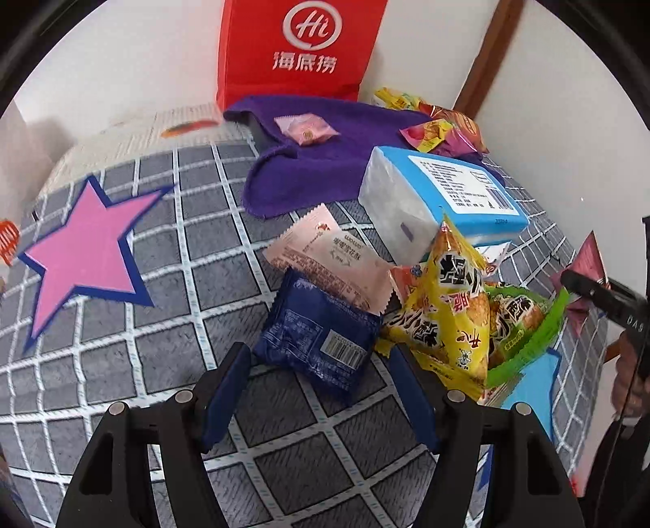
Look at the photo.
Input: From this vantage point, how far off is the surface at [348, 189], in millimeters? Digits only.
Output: 197
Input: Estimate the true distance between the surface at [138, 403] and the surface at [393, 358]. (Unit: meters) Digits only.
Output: 0.129
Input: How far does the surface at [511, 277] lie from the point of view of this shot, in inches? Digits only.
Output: 8.1
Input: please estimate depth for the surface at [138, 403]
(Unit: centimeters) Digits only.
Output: 9.0
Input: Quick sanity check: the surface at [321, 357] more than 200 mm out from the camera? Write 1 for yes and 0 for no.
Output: 0
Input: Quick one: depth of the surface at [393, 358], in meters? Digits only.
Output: 0.107
